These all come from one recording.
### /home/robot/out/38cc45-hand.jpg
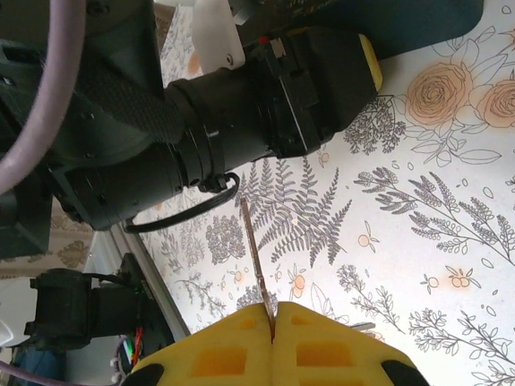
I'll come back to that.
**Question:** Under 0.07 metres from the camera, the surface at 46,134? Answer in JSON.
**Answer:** {"estimate": false}

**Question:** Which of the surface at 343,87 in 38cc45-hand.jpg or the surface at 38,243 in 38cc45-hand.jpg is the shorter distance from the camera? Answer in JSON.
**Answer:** {"estimate": "surface at 38,243 in 38cc45-hand.jpg"}

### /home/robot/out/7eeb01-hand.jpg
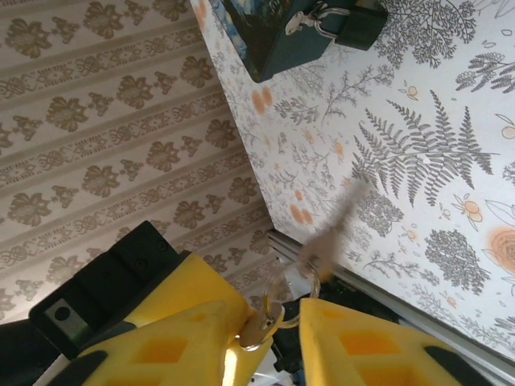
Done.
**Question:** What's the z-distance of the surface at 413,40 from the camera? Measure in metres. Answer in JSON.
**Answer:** {"estimate_m": 0.222}

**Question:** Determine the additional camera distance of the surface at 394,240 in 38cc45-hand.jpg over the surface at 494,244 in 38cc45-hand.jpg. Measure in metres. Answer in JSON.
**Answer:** {"estimate_m": 0.044}

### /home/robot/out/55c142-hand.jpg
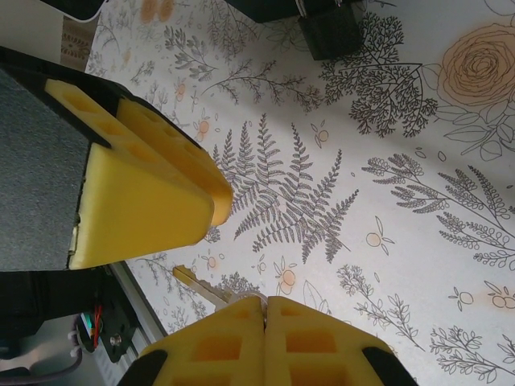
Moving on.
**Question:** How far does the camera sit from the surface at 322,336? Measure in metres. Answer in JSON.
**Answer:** {"estimate_m": 0.070}

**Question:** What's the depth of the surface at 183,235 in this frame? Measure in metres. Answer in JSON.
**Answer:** {"estimate_m": 0.096}

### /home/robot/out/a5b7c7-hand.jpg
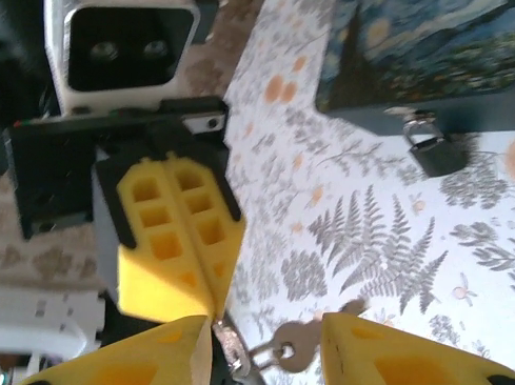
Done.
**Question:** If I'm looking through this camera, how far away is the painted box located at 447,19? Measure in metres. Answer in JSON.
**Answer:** {"estimate_m": 0.250}

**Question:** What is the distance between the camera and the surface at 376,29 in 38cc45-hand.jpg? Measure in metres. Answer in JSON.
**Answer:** {"estimate_m": 0.198}

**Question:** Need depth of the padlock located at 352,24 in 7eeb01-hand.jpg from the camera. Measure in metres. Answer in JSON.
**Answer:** {"estimate_m": 0.232}

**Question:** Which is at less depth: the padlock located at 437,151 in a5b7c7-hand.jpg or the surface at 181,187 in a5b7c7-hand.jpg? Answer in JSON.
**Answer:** {"estimate": "surface at 181,187 in a5b7c7-hand.jpg"}

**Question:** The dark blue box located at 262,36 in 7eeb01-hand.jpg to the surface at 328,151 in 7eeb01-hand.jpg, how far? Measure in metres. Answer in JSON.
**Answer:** {"estimate_m": 0.170}

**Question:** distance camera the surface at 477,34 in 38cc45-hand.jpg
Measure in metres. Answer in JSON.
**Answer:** {"estimate_m": 0.196}

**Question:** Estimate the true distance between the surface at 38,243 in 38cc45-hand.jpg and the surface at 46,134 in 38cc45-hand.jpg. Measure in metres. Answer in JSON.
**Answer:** {"estimate_m": 0.088}

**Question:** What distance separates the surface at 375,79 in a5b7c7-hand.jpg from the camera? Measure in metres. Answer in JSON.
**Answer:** {"estimate_m": 0.293}

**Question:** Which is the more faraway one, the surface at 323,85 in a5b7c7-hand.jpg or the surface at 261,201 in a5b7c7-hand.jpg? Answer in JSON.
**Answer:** {"estimate": "surface at 261,201 in a5b7c7-hand.jpg"}

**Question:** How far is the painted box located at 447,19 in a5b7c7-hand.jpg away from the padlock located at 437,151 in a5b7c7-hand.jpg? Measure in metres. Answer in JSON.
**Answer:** {"estimate_m": 0.091}

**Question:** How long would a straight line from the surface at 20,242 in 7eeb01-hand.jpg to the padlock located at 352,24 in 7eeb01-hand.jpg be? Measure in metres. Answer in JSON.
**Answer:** {"estimate_m": 0.680}

